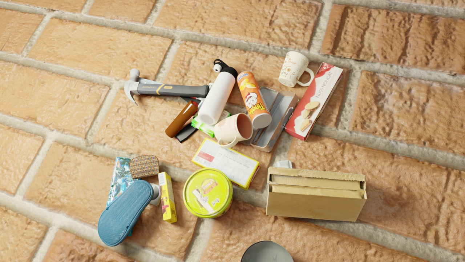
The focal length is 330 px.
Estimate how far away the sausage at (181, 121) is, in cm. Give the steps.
Edges: (196, 102), (167, 136)
Real span parallel to the image plane ≈ 14.8 cm
Span in pixels = sqrt((196 - 167)^2 + (136 - 102)^2) = 45 px
Distance from the camera = focal length * real span / span in pixels = 330 * 14.8 / 45 = 108.5 cm
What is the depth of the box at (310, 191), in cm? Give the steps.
Edges: (268, 191), (366, 199)
Real span parallel to the image plane ≈ 26.9 cm
Span in pixels = sqrt((366 - 268)^2 + (199 - 191)^2) = 98 px
Distance from the camera = focal length * real span / span in pixels = 330 * 26.9 / 98 = 90.6 cm
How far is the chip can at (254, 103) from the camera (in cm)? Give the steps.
Edges: (243, 71), (264, 127)
Real span parallel to the image plane ≈ 19.4 cm
Span in pixels = sqrt((264 - 243)^2 + (127 - 71)^2) = 60 px
Distance from the camera = focal length * real span / span in pixels = 330 * 19.4 / 60 = 106.7 cm
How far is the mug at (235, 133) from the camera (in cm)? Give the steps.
Edges: (216, 138), (251, 121)
Real span parallel to the image plane ≈ 12.1 cm
Span in pixels = sqrt((251 - 216)^2 + (138 - 121)^2) = 39 px
Distance from the camera = focal length * real span / span in pixels = 330 * 12.1 / 39 = 102.4 cm
